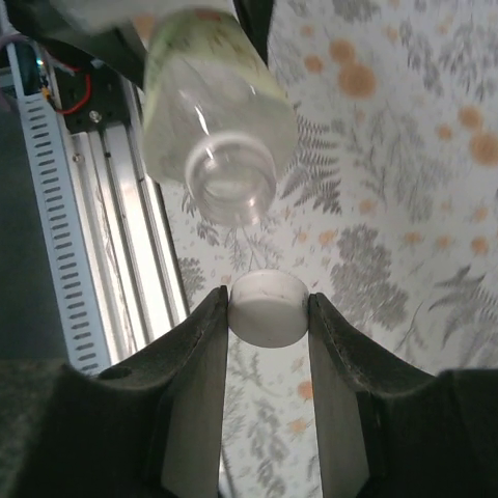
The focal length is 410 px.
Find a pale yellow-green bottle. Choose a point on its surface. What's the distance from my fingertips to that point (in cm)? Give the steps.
Where the fingertips would meet: pixel (270, 300), depth ≈ 14.9 cm
Pale yellow-green bottle: pixel (221, 132), depth ≈ 13.7 cm
Ahead = object depth - fingertip depth = 13.7 - 14.9 = -1.2 cm
Right of the fingertips ≈ -1.6 cm
Down from the fingertips ≈ -5.8 cm
Straight-line distance = √(ahead² + right² + down²) = √((-1.2)² + (-1.6)² + (-5.8)²) = 6.1 cm
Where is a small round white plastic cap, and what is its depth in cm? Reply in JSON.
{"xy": [267, 313], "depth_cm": 14.0}
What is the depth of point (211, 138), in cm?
13.5
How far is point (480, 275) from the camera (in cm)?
45.6
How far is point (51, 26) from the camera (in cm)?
15.8
